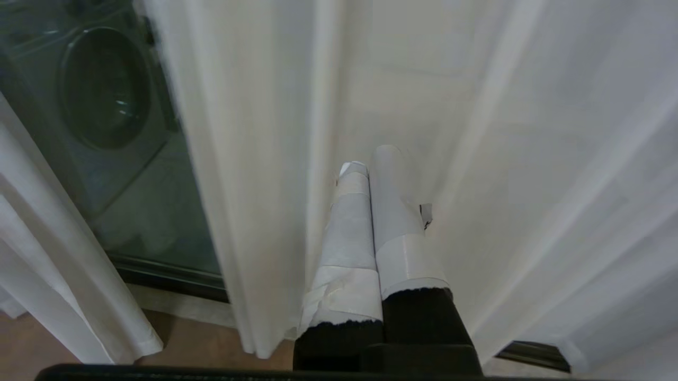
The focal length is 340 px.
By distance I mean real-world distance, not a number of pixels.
point (386, 129)–point (437, 151) distance ... 9 cm
point (386, 129) camera distance ... 50 cm
point (426, 147) depth ... 52 cm
point (437, 151) range from camera ... 52 cm
